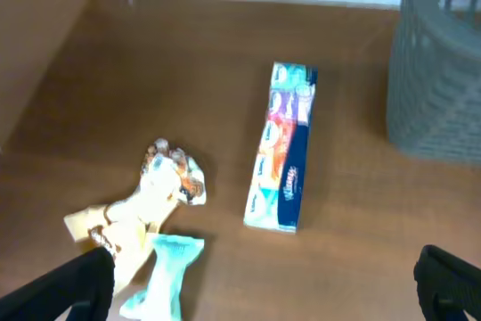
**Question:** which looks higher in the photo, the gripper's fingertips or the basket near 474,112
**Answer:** the basket near 474,112

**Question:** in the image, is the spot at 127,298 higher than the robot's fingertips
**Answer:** no

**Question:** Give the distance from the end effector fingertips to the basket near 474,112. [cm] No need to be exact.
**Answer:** 29 centimeters

